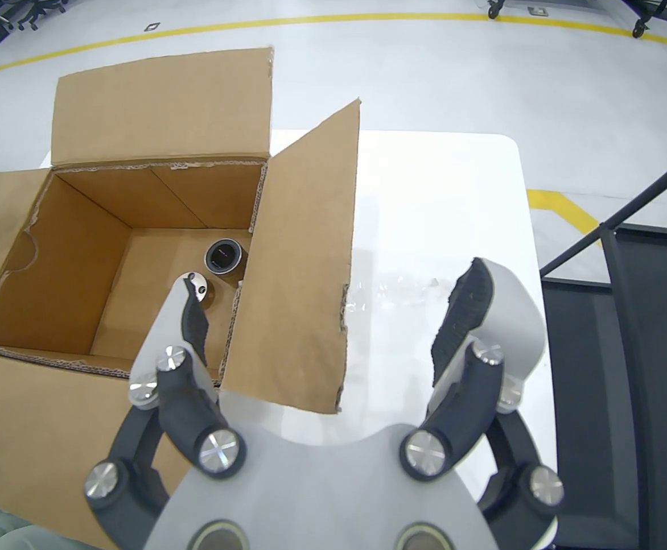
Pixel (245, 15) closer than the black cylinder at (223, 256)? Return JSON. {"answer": false}
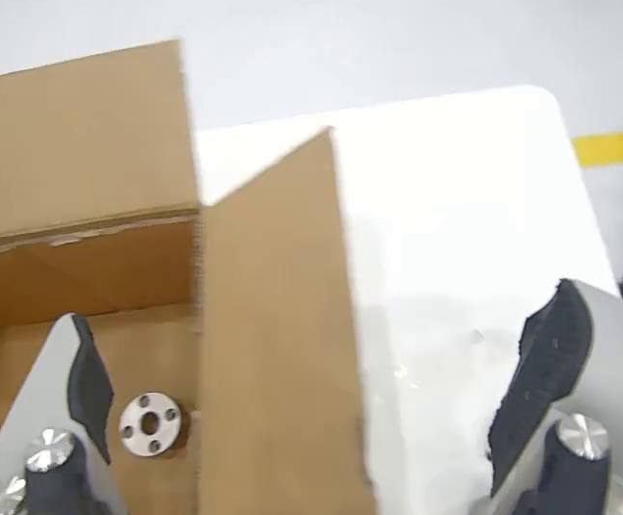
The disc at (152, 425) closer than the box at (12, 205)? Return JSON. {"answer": false}
